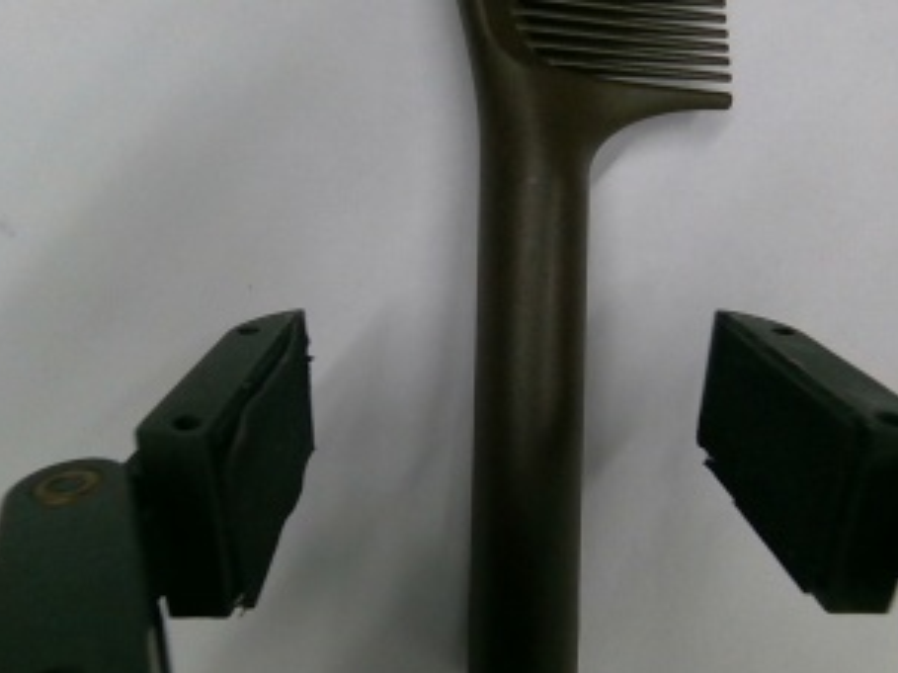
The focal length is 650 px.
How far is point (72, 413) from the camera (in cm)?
11.7
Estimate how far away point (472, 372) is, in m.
0.122
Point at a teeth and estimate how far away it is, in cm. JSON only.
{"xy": [644, 42], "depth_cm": 11.2}
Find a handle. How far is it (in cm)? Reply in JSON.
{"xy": [531, 253], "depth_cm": 10.6}
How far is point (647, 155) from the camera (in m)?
0.121
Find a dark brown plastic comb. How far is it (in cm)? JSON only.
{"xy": [588, 66], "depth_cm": 10.9}
